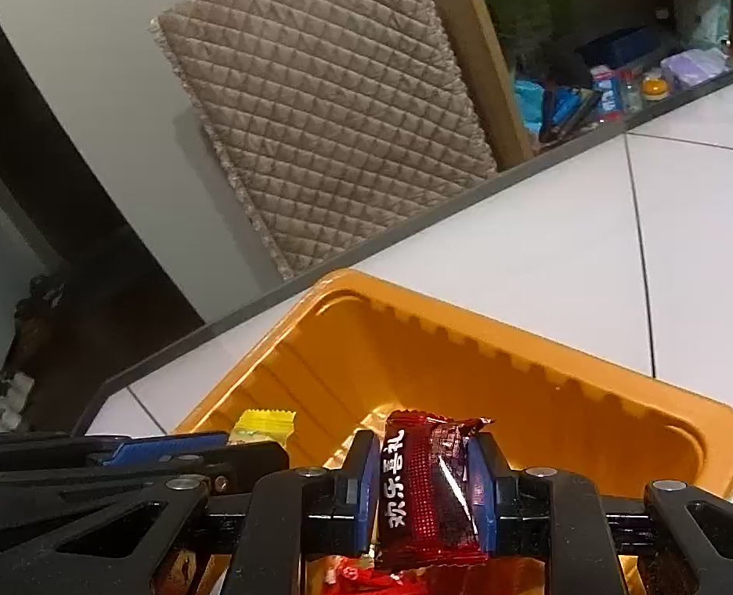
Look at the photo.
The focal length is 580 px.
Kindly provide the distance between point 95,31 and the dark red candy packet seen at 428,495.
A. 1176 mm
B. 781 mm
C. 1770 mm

A. 1176 mm

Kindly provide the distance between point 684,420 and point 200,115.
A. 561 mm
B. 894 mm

B. 894 mm

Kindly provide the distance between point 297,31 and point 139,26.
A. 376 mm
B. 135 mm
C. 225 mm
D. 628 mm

A. 376 mm

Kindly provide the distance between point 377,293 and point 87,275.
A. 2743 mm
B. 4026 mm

A. 2743 mm

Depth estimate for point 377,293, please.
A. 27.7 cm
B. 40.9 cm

A. 27.7 cm

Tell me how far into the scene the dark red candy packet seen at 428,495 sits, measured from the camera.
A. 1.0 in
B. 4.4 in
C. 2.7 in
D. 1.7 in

B. 4.4 in

